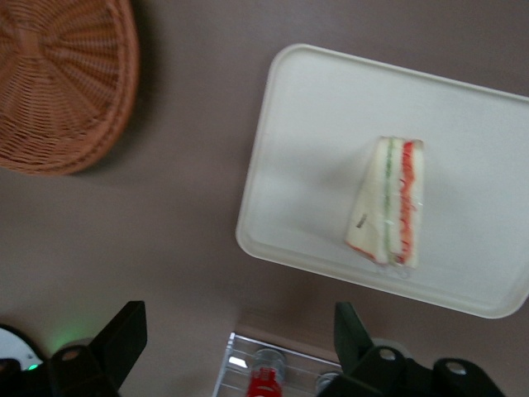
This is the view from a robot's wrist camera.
| TCP move to the basket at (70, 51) (L/R, U/D, F/B) | Left: 21.1 centimetres / up: 18.9 centimetres / forward: 23.6 centimetres |
